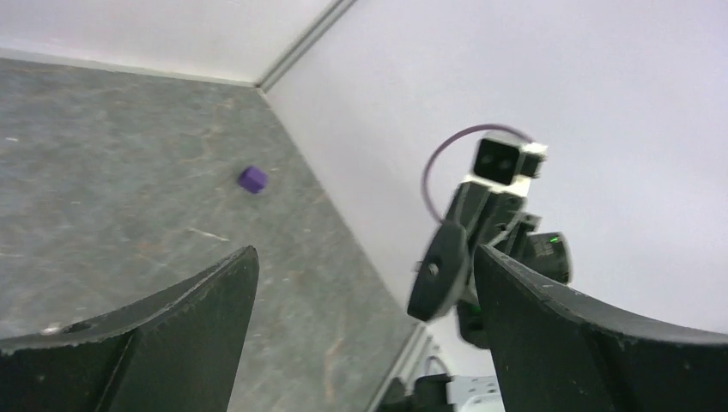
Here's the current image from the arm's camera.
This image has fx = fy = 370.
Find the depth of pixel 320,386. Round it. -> 59cm
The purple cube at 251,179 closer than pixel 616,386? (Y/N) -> N
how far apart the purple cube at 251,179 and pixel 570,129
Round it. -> 62cm
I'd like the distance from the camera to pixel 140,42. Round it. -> 61cm
